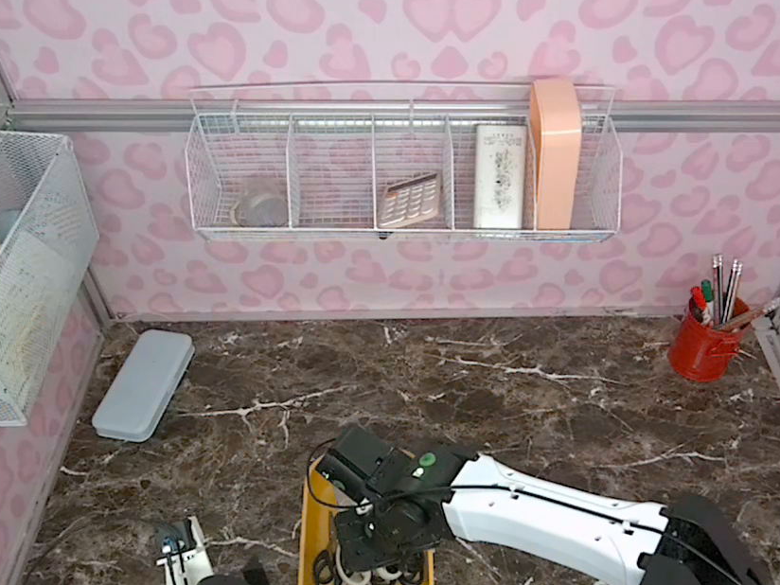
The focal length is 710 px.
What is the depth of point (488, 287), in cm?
123.6
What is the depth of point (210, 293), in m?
1.24
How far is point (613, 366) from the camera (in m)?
1.16
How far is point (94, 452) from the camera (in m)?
1.07
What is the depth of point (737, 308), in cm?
109.2
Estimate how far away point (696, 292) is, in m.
1.09
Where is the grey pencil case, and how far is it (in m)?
(148, 376), 1.133 m
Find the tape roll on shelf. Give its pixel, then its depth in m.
(257, 209), 0.946 m
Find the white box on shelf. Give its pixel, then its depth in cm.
(499, 150), 93.5 cm
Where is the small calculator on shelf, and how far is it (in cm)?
(418, 198), 95.9 cm
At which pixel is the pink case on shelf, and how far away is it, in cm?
(556, 110), 83.1 cm
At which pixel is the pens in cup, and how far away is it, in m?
(713, 302), 1.105 m
